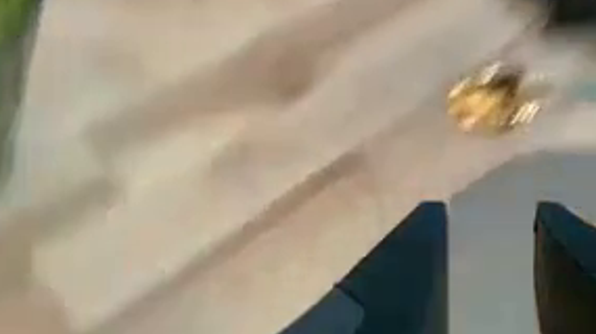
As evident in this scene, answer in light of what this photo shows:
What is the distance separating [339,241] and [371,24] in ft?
0.513

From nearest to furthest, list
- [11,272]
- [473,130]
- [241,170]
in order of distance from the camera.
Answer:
1. [11,272]
2. [241,170]
3. [473,130]

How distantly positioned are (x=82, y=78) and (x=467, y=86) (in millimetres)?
242

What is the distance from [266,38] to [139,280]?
164mm

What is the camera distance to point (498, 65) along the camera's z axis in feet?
1.576

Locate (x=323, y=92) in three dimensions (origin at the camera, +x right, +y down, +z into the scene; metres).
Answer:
(0.017, -0.047, 0.428)

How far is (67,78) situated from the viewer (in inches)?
15.14

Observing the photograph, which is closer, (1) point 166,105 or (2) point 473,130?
(1) point 166,105

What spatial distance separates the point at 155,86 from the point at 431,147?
172 millimetres

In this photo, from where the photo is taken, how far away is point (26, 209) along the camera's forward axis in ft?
1.163

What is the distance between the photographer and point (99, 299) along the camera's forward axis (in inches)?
13.73

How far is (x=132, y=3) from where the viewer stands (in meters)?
0.412

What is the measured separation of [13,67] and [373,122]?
0.749 feet

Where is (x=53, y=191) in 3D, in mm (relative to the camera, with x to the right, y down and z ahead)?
(-116, 11, 361)

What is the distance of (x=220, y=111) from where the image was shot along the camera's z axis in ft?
1.320

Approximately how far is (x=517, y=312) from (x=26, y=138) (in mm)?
290

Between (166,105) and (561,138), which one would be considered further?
(561,138)

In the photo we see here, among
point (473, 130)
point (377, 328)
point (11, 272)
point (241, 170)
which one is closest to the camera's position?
point (377, 328)

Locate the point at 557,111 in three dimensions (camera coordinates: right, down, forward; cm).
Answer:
(19.3, -4.1, 48.1)

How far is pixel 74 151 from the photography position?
0.371 metres

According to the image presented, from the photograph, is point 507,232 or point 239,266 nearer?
point 239,266

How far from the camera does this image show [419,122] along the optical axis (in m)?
0.441

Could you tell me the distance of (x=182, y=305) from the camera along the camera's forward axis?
1.173 feet
